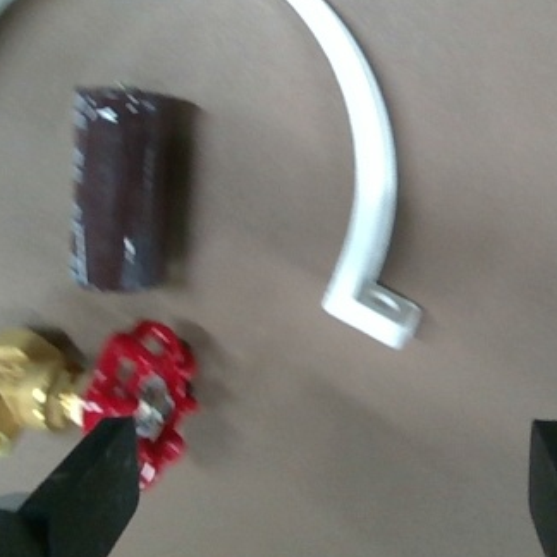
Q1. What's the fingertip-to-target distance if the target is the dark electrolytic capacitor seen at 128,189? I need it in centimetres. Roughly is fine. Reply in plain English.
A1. The straight-line distance between the gripper tips and the dark electrolytic capacitor seen at 128,189 is 10 centimetres.

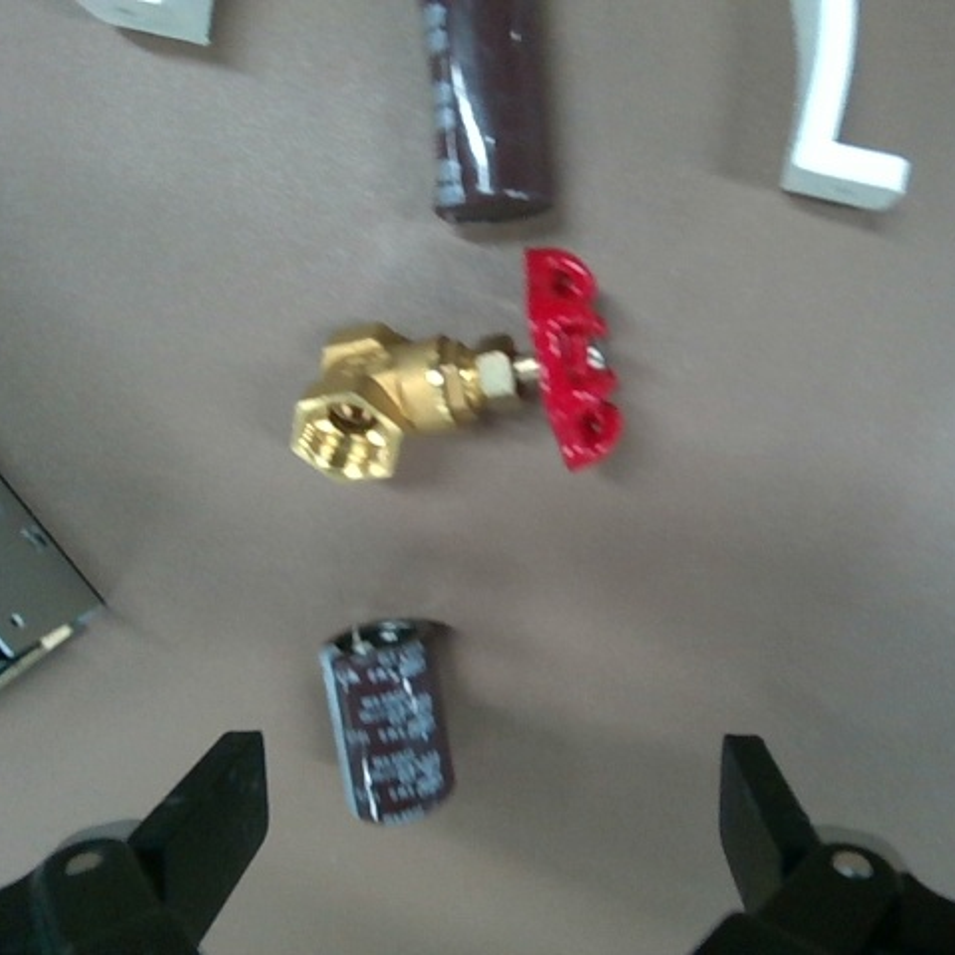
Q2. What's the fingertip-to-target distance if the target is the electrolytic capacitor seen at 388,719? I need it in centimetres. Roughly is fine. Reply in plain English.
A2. The straight-line distance between the gripper tips and the electrolytic capacitor seen at 388,719 is 4 centimetres.

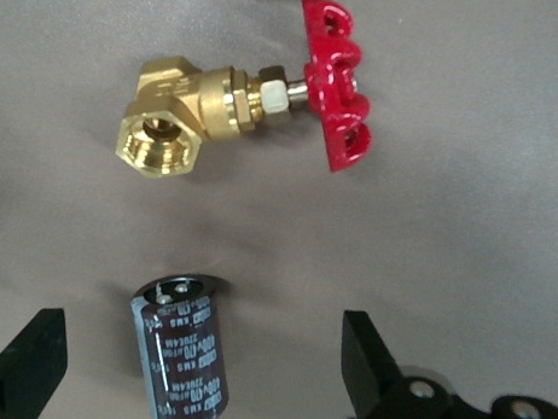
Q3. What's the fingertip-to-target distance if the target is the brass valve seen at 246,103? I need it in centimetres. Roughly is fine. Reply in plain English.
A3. The straight-line distance between the gripper tips and the brass valve seen at 246,103 is 8 centimetres.

